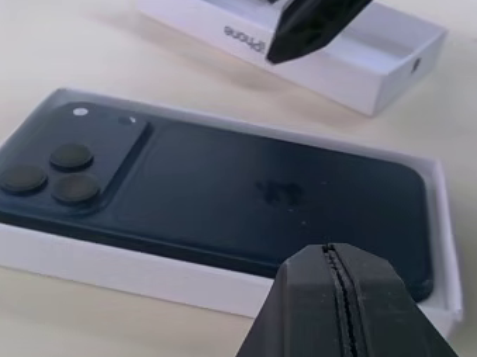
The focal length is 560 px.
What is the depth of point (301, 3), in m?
0.264
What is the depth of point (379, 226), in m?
0.195
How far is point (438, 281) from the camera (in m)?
0.184
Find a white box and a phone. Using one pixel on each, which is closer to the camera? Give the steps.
White box: pixel (390, 35), depth ≈ 37.5 cm
Phone: pixel (109, 176), depth ≈ 19.0 cm
Compare the depths: 19.0 < 37.5
Closer to the camera: phone
